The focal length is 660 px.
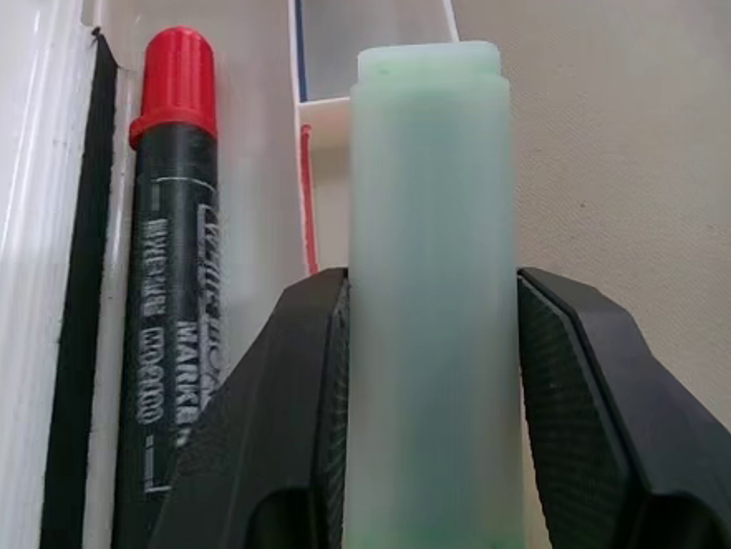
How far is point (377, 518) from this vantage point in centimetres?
9.3

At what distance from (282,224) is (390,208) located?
0.163 ft

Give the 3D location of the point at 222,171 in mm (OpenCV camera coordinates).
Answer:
(-34, -24, 155)

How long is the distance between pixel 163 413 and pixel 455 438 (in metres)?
0.055

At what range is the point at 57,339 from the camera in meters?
0.128

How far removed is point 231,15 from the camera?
0.568 feet

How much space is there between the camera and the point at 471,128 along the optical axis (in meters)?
0.102

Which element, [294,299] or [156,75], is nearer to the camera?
[294,299]

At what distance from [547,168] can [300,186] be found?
55 millimetres

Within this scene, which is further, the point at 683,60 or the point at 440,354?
the point at 683,60

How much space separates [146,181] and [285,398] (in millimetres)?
86

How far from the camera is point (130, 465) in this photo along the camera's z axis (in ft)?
0.383

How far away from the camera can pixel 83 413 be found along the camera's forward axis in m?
0.130

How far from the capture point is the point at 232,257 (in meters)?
0.145

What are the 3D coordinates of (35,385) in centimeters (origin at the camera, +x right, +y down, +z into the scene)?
(-6.0, 2.0, 12.2)

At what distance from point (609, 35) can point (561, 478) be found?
0.418ft

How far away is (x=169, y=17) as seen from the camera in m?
0.175

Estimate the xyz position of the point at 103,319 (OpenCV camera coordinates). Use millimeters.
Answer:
(-56, 9, 141)

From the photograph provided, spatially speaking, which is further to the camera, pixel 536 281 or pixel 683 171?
pixel 683 171

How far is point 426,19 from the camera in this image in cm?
16.7

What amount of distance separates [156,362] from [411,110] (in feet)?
0.213
